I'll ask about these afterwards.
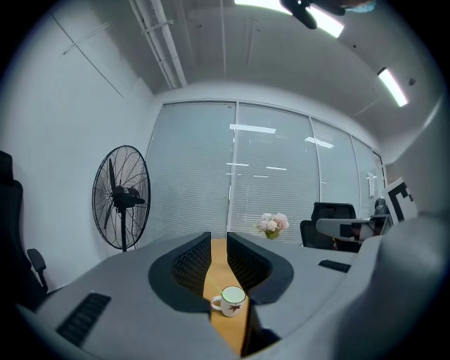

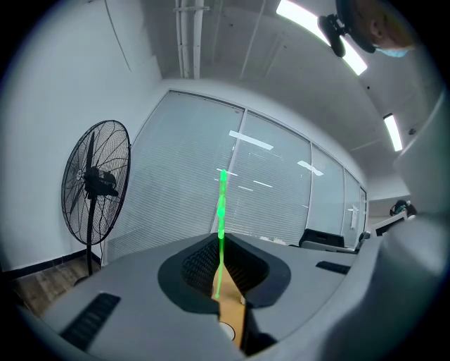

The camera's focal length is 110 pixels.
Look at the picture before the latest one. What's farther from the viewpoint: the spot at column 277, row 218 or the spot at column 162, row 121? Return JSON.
{"estimate": "spot at column 162, row 121"}
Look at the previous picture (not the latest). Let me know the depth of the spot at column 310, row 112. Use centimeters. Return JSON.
{"estimate_cm": 126.1}
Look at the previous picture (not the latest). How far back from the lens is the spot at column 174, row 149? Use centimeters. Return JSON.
{"estimate_cm": 118.0}
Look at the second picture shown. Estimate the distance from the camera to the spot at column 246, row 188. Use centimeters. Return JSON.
{"estimate_cm": 105.0}
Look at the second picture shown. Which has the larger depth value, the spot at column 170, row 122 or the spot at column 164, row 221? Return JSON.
{"estimate": "spot at column 170, row 122"}
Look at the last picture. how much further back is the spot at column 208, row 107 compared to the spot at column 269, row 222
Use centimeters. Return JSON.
{"estimate_cm": 16.1}
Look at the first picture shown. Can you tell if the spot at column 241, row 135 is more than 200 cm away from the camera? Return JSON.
{"estimate": false}
